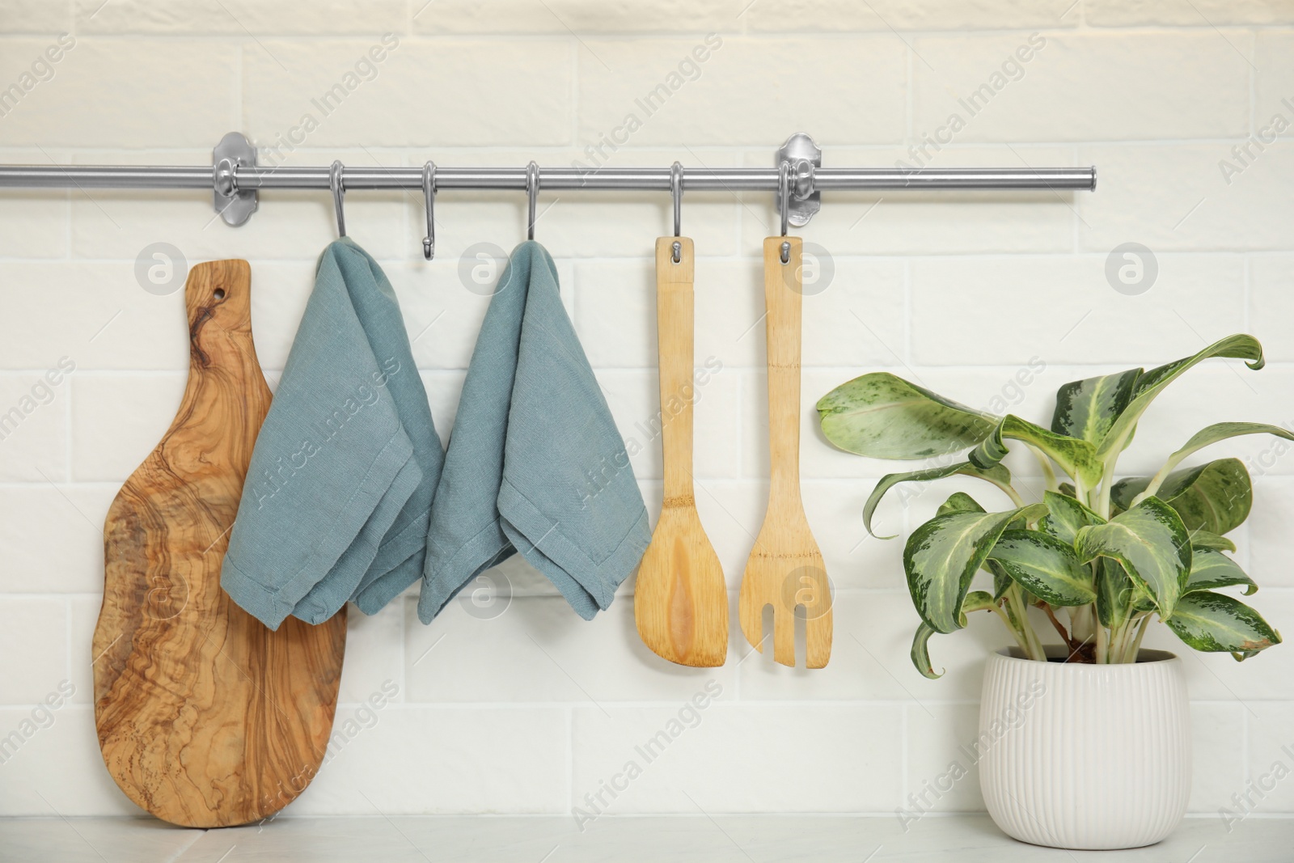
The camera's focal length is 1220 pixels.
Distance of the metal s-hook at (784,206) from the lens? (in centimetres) 88.1
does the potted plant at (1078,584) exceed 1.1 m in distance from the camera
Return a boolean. False
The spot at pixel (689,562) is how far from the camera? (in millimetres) 872
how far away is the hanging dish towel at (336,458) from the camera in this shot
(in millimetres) 814
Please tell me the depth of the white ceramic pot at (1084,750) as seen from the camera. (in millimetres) 792
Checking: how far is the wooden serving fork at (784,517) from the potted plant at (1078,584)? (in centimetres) 20.6
